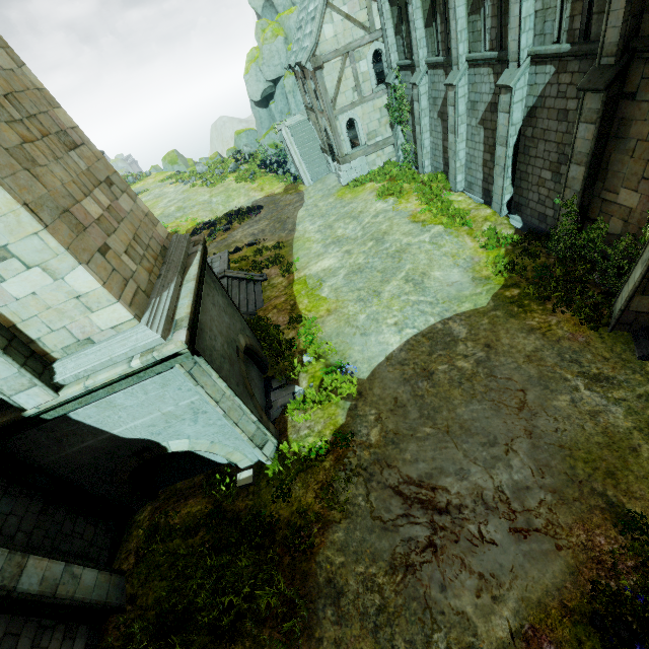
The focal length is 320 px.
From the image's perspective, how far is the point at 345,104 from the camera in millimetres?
20797

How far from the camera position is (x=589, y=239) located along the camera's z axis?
10594 mm

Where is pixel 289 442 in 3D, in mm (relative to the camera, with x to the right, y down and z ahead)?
(-1017, 3436, 9438)

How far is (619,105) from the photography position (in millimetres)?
8859

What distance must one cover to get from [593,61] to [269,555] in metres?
15.3

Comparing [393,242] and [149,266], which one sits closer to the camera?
[149,266]

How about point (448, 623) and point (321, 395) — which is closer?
point (448, 623)

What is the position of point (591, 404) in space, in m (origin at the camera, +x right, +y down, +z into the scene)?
(6.56, 1.95, 7.97)

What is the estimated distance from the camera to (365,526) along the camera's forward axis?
742 cm

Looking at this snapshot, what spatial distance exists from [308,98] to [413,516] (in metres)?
28.0

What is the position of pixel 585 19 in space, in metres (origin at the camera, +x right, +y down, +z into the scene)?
(7.19, -8.39, 8.93)

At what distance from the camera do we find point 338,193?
76.3 feet

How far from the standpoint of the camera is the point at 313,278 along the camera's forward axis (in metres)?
15.3

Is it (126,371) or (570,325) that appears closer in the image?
(126,371)

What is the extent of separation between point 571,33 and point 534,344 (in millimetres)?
9064

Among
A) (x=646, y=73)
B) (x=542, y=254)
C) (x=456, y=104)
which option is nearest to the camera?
(x=646, y=73)

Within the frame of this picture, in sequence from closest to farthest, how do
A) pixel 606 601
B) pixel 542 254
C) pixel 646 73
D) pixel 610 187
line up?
pixel 606 601, pixel 646 73, pixel 610 187, pixel 542 254

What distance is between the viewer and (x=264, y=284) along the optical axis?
17.3m

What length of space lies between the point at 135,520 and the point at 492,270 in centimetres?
1399

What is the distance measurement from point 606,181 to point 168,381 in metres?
13.4

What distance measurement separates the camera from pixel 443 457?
8.08 m

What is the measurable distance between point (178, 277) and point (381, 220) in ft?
40.9

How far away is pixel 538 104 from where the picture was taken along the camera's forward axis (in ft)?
36.7
